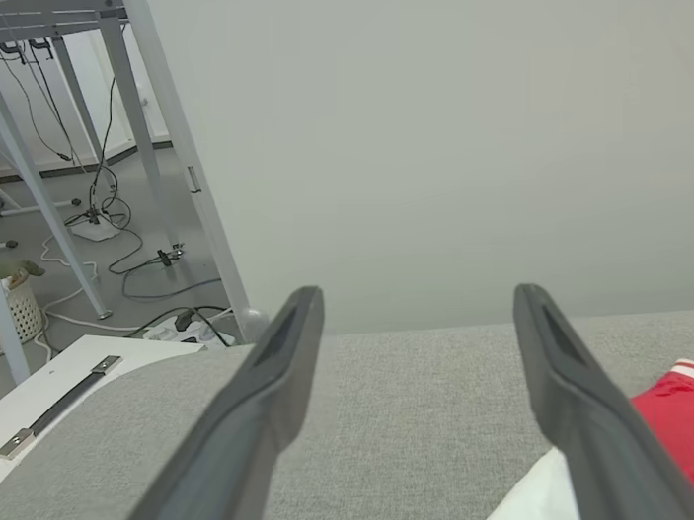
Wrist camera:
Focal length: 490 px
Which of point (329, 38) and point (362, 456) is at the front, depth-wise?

point (362, 456)

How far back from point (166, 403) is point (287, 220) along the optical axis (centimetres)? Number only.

24.3

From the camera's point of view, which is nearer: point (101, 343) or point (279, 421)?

point (279, 421)

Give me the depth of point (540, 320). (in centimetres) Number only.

8.6

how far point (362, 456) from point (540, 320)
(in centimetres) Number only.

21.8

